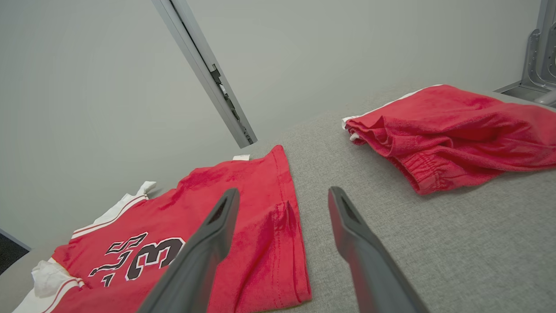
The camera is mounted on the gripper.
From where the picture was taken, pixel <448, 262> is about 14.7 cm away.
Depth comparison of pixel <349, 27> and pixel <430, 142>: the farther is pixel <349, 27>.
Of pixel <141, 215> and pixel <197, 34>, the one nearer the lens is pixel <141, 215>.
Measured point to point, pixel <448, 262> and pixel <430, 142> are 8.9 cm apart.
